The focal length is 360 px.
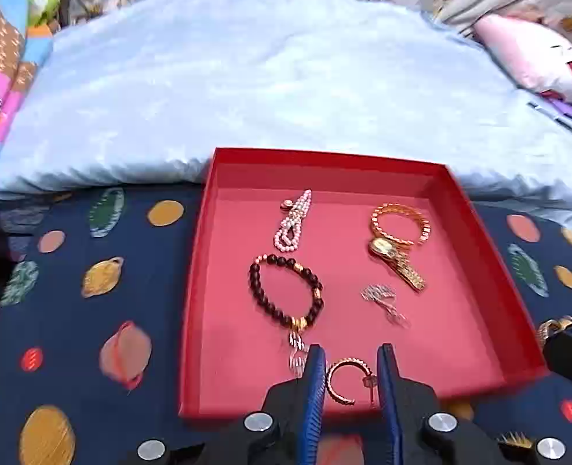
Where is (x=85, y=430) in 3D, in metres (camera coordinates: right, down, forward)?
(-0.144, 0.127, 0.187)

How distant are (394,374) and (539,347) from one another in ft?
0.603

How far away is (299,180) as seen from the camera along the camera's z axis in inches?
14.02

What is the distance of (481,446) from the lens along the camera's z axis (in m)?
0.059

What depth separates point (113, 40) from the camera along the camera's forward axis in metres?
0.590

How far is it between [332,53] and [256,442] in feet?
2.169

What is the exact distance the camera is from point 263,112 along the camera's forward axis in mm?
409

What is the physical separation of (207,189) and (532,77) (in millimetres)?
891

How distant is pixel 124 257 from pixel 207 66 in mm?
340

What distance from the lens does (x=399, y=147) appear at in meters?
0.391

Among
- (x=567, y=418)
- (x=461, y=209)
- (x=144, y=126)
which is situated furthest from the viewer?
(x=144, y=126)

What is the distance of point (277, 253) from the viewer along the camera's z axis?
30.7 cm

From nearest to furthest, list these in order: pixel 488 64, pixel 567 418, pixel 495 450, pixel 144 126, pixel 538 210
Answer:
pixel 495 450
pixel 567 418
pixel 144 126
pixel 538 210
pixel 488 64

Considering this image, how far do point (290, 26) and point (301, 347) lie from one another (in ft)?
2.343

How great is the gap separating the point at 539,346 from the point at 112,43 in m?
0.801

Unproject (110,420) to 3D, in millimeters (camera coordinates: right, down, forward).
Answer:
(-125, 120, 196)

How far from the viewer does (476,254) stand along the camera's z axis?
11.39 inches

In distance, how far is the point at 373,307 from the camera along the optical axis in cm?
27.5

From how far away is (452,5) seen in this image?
868 millimetres

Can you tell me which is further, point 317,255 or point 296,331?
point 317,255

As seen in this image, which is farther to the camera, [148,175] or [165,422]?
[148,175]

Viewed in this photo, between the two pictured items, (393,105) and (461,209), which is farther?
(393,105)

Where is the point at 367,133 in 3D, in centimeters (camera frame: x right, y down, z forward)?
(9.2, -11.8, 40.3)
